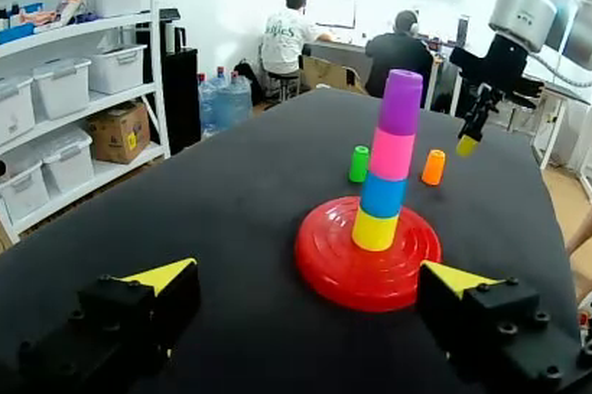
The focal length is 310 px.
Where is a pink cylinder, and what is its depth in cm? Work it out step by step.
Location: (390, 155)
Opposite edges: (371, 151), (411, 158)
Span in the image = √((411 − 371)² + (158 − 151)²) = 41 px
Real span ≈ 3.7 cm
Distance from the camera = focal length × real span ÷ span in the image = 310 × 3.7 ÷ 41 = 28.0 cm
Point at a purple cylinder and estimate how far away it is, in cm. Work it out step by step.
Location: (400, 110)
Opposite edges: (383, 100), (419, 106)
Span in the image = √((419 − 383)² + (106 − 100)²) = 36 px
Real span ≈ 3.1 cm
Distance from the camera = focal length × real span ÷ span in the image = 310 × 3.1 ÷ 36 = 26.7 cm
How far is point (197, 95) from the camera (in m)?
1.939
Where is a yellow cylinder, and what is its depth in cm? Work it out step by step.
Location: (374, 233)
Opposite edges: (354, 227), (393, 235)
Span in the image = √((393 − 354)² + (235 − 227)²) = 40 px
Real span ≈ 4.2 cm
Distance from the camera = focal length × real span ÷ span in the image = 310 × 4.2 ÷ 40 = 32.5 cm
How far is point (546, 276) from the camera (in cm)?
29.5
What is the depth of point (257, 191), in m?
0.447
